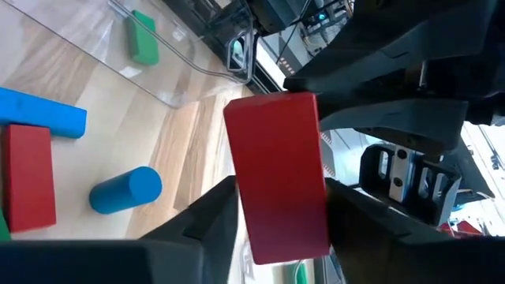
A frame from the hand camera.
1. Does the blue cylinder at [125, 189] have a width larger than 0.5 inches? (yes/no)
yes
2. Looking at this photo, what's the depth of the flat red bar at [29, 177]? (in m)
0.178
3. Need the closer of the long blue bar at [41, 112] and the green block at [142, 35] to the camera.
long blue bar
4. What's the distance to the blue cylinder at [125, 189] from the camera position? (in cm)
19.3
